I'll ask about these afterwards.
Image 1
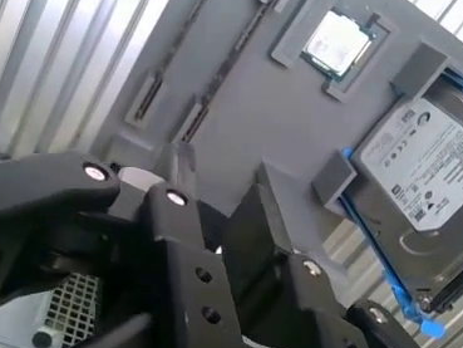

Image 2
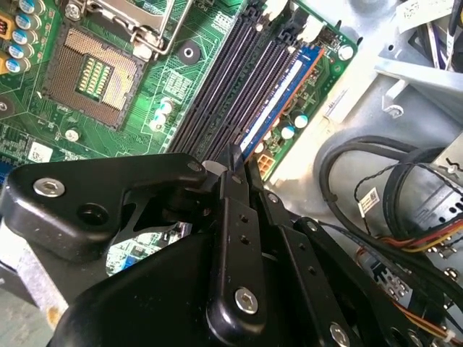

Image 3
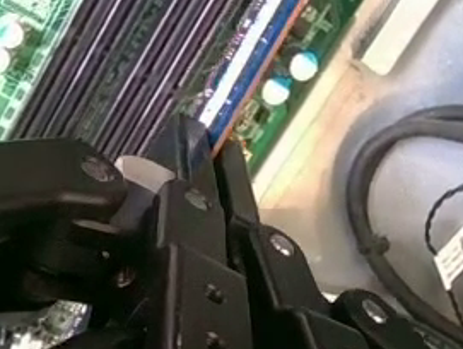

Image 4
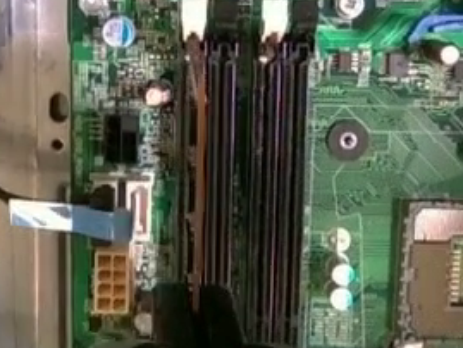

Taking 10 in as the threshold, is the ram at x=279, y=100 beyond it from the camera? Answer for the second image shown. no
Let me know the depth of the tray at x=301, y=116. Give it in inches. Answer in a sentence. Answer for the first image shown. The picture puts the tray at x=301, y=116 at a depth of 14.4 in.
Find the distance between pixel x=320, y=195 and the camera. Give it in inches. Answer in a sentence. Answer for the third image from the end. The picture puts pixel x=320, y=195 at a depth of 8.6 in.
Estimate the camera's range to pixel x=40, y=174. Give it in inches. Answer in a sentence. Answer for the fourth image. The picture puts pixel x=40, y=174 at a depth of 8.3 in.
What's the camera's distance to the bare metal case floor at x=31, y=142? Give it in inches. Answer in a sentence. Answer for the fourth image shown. The picture puts the bare metal case floor at x=31, y=142 at a depth of 8.3 in.
